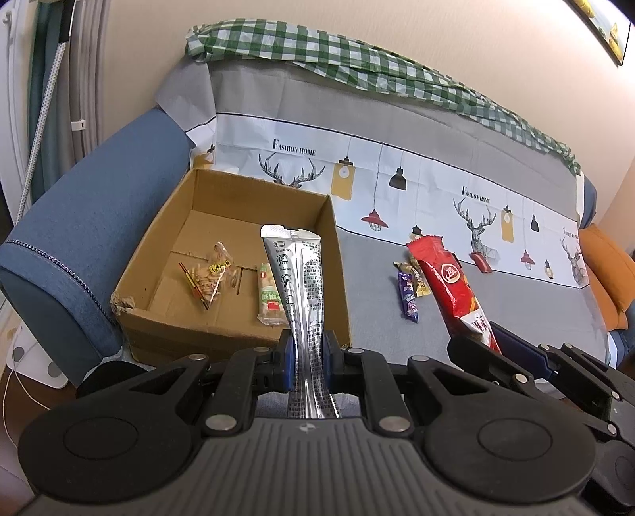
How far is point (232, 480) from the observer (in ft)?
0.139

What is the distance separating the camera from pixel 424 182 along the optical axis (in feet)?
2.631

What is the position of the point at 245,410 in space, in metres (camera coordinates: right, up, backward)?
(-0.015, -0.035, -0.063)

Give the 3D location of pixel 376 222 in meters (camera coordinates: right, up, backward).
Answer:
(0.175, 0.112, -0.753)

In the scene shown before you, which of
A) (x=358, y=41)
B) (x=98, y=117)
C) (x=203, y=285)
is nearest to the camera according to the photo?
(x=203, y=285)

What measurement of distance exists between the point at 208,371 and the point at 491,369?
124mm

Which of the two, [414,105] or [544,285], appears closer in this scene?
[414,105]

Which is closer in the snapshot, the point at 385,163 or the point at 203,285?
the point at 203,285

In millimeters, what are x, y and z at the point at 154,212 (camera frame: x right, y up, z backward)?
(-263, 91, -446)

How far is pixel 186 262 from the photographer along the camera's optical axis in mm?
463

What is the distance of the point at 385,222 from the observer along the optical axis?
76.3 cm

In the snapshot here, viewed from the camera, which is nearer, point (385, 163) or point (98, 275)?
point (98, 275)

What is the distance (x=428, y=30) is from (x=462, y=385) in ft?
3.366

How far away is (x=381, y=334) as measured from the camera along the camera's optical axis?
50.0 centimetres

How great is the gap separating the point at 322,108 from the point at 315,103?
2.5cm

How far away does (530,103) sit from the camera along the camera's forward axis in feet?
2.494

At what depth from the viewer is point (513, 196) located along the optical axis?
839 millimetres

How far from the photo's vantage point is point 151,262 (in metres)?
0.379

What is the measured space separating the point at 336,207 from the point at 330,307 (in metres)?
0.404

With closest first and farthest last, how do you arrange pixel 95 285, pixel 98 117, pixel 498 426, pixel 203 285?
pixel 498 426 < pixel 95 285 < pixel 203 285 < pixel 98 117

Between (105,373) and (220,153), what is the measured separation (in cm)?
60.4

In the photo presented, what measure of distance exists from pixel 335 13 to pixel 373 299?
2.685 feet

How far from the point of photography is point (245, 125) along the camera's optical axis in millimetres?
691
